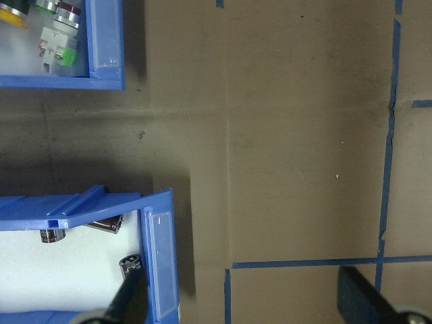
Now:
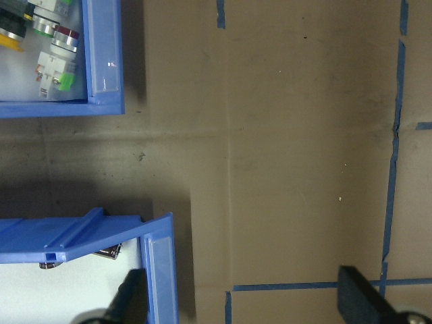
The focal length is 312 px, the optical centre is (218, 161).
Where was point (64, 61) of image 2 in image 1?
[66, 37]
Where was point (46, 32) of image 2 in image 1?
[49, 8]
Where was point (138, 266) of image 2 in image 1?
[138, 243]
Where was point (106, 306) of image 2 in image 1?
[108, 283]
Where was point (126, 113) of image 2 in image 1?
[127, 90]
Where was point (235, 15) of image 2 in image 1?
out of view
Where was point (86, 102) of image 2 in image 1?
[88, 77]
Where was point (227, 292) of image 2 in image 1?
[227, 270]
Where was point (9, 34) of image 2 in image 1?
[12, 11]
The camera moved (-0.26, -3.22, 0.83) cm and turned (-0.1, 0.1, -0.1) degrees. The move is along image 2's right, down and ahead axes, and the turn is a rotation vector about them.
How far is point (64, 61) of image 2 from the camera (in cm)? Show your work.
In image 1: (66, 37)
Lens distortion: small
Corrected for the turn = (66, 37) rotated by (0.1, -0.1, 0.1) degrees = (65, 36)
Shift in y = 36 - 61 = -25 px
Pixels from centre = 36 - 161 = -125 px
Depth = (focal length * move down - pixels from centre * move ahead) / shift = (312 * (-3.22) - (-125) * 0.83) / (-25) = (-1004.64 - (-103.75)) / (-25) = -900.89 / (-25) = 36.0 cm
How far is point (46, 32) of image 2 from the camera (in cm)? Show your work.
In image 1: (49, 8)
Lens distortion: small
Corrected for the turn = (49, 8) rotated by (0.1, -0.1, 0.1) degrees = (48, 7)
Shift in y = 7 - 32 = -25 px
Pixels from centre = 7 - 161 = -154 px
Depth = (focal length * move down - pixels from centre * move ahead) / shift = (312 * (-3.22) - (-154) * 0.83) / (-25) = (-1004.64 - (-127.82)) / (-25) = -876.82 / (-25) = 35.1 cm
